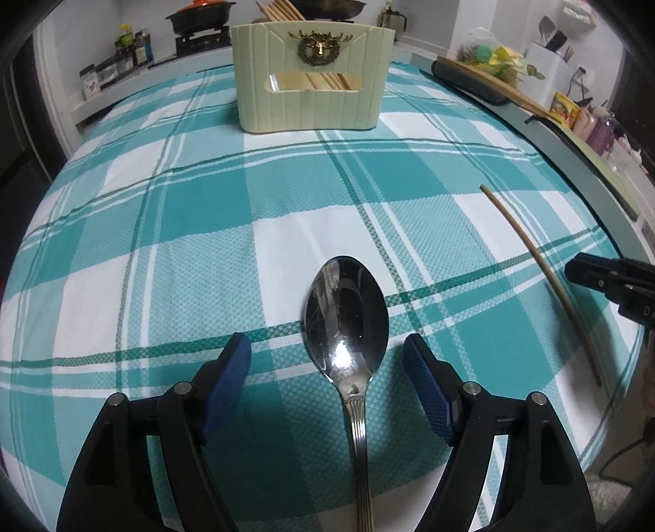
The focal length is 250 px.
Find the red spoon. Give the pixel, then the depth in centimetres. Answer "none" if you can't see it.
none
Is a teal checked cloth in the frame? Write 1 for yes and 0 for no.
1
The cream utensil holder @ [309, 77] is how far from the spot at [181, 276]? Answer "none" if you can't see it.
21.0 centimeters.
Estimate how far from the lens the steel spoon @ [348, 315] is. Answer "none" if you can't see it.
12.1 centimeters.
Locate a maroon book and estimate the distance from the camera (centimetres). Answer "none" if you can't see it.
none
